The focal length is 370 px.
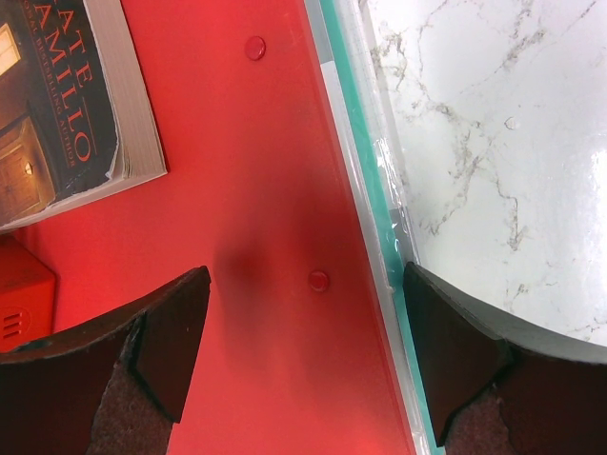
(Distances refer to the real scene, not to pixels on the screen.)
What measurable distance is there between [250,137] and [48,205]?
0.108 metres

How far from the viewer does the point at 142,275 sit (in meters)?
0.184

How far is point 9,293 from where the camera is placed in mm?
196

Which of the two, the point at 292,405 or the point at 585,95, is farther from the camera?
the point at 292,405

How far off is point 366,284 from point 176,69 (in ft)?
0.384

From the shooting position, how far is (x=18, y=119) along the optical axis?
0.179m

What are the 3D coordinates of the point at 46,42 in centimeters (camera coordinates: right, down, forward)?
(-11.0, -7.9, 16.0)

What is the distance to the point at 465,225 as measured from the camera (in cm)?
15.4

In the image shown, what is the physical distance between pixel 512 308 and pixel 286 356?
0.097 metres

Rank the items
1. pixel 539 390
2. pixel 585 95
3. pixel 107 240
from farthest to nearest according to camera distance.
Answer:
pixel 107 240 → pixel 585 95 → pixel 539 390

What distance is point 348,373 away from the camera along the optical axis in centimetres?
15.1

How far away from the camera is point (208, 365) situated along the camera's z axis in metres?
0.177

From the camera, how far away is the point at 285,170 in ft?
0.479

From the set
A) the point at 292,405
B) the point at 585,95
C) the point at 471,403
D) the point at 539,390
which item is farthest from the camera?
the point at 292,405

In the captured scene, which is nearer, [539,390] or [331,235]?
[539,390]

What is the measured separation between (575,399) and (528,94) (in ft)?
0.404

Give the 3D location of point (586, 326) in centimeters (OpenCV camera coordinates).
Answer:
(11.2, 3.9, 14.5)

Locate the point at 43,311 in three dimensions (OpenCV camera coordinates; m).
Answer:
(-0.149, 0.048, 0.214)

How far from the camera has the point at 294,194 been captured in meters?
0.146

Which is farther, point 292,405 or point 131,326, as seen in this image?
point 292,405

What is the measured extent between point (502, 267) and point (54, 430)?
15.4cm

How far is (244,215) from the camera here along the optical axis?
0.511 feet

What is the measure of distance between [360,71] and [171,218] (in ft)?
0.347
